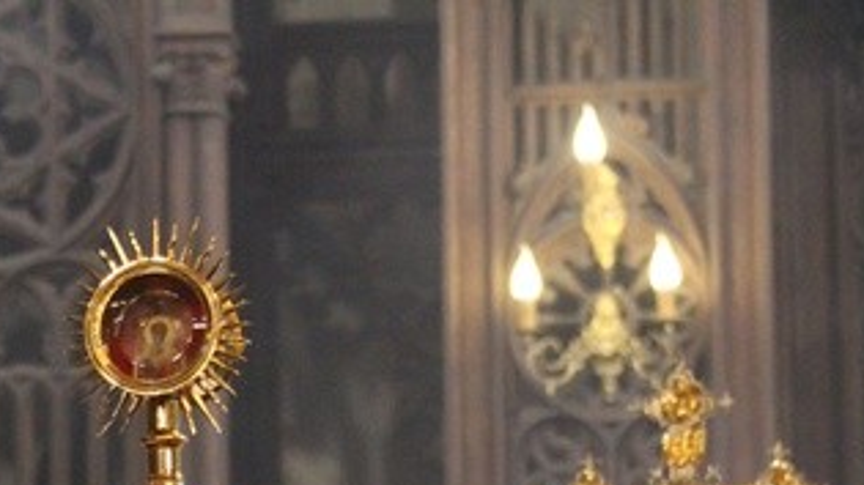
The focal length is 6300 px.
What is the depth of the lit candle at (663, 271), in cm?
1403.5
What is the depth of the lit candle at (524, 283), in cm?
1480.0
